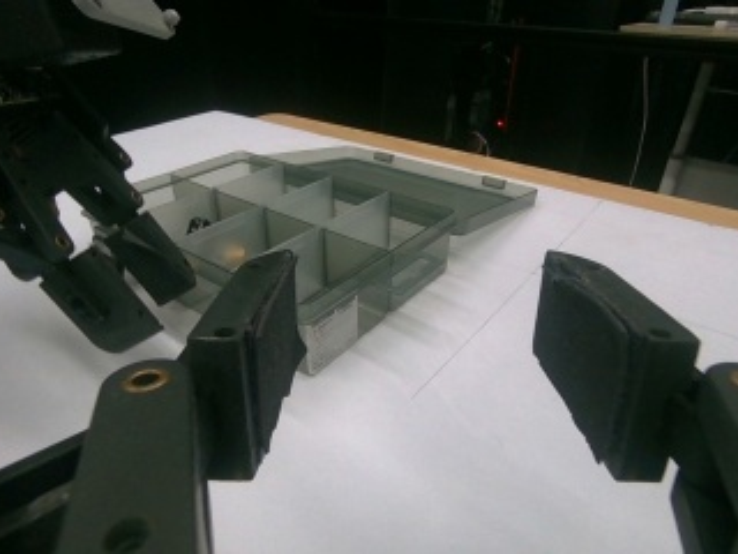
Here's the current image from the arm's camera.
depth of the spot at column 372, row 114 Somewhere near 160.5 cm.
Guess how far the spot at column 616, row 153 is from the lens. Roughly 166.7 cm from the viewpoint.
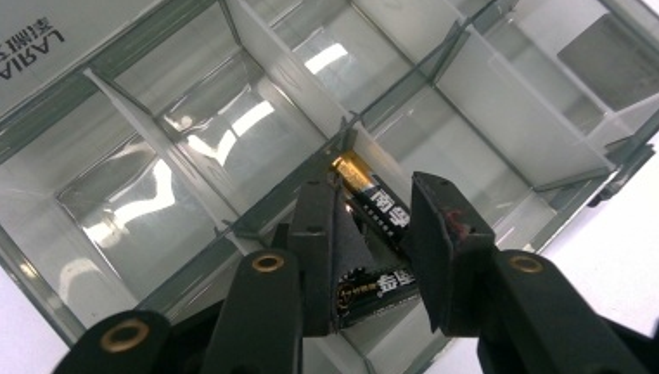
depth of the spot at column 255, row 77 Somewhere near 15.5 cm.
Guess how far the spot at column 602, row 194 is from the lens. Roughly 12.2 cm from the viewpoint.
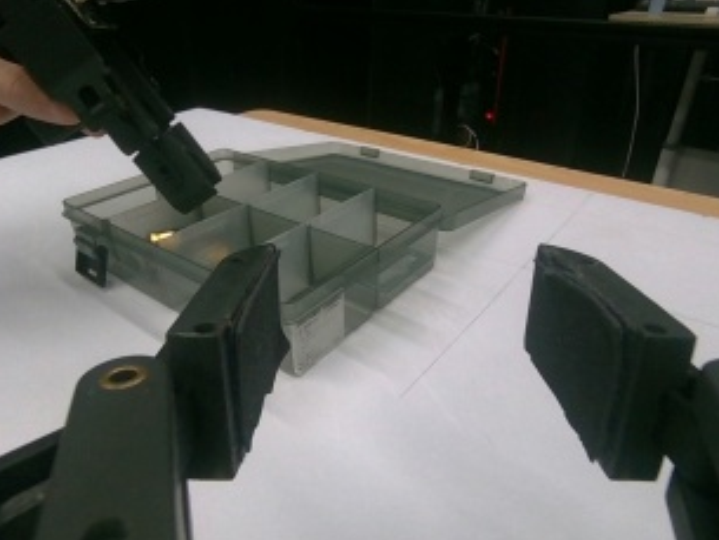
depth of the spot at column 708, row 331 Somewhere near 26.0 cm.
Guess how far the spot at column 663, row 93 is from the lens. Roughly 148.6 cm from the viewpoint.
